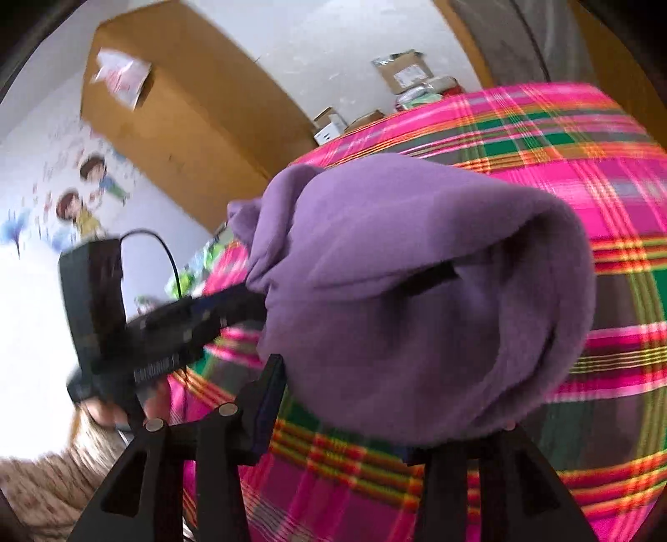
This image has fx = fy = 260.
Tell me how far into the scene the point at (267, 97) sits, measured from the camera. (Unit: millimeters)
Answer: 1001 millimeters
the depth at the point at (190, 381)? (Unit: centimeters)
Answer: 32.1 centimeters
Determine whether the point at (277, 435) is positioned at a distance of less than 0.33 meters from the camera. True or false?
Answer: true
